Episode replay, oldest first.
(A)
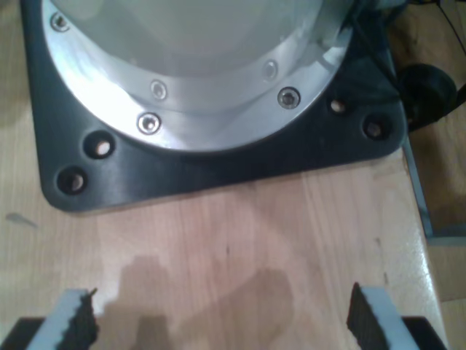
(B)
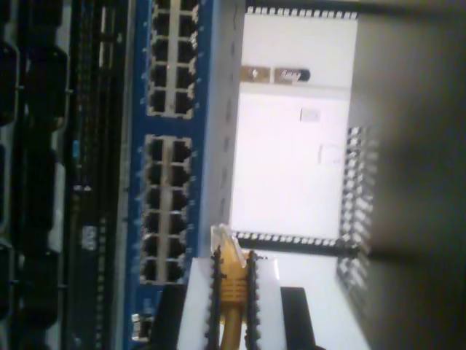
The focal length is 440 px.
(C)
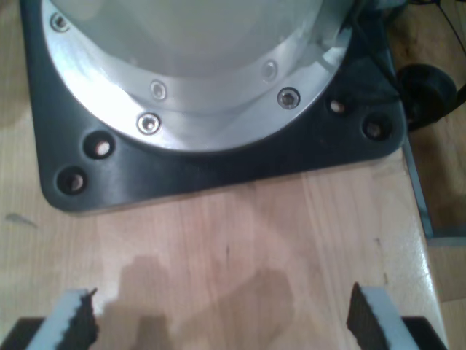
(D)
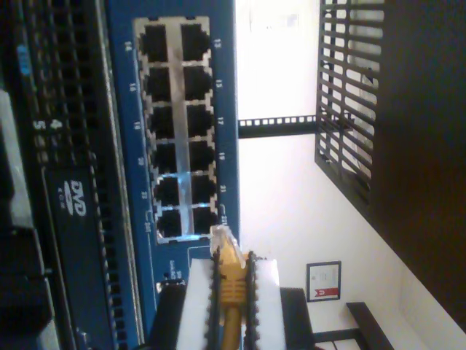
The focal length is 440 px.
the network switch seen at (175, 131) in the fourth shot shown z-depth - 7 inches
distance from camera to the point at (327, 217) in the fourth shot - 149 inches
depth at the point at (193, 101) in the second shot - 10 inches
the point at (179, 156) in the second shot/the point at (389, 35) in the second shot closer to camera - the point at (179, 156) in the second shot
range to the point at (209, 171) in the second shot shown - 11 inches
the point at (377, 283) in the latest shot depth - 162 inches
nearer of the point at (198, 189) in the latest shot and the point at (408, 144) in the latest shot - the point at (198, 189) in the latest shot
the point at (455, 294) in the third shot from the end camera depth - 11 inches
